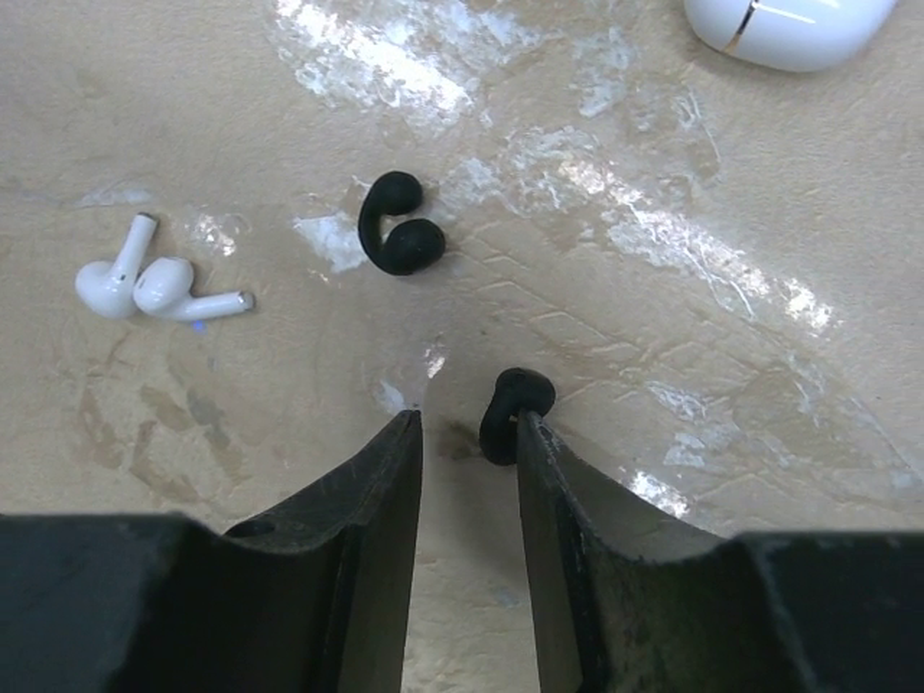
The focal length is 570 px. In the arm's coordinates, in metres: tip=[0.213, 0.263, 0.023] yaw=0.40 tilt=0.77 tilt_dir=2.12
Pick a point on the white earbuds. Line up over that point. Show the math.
White earbuds: pixel (152, 286)
Spot straight below the gripper: (475, 412)
Error right in the image ≈ -0.089 m
Error up in the image ≈ 0.036 m
Image right, in the arm's axes = (cos(yaw), sin(yaw)) = (cos(0.40), sin(0.40)) = (0.921, 0.389)
Image up, in the arm's axes = (-sin(yaw), cos(yaw)) = (-0.389, 0.921)
Move = error right · image right + error up · image up = -0.089 · (0.921, 0.389) + 0.036 · (-0.389, 0.921) = (-0.096, -0.001) m
Goal = tip + move = (0.213, 0.263) + (-0.096, -0.001) = (0.117, 0.262) m
Distance to move = √((-0.096)² + (-0.001)²) = 0.096 m
Lined up before moving (within 0.02 m)? 0.096 ≥ 0.02, so no
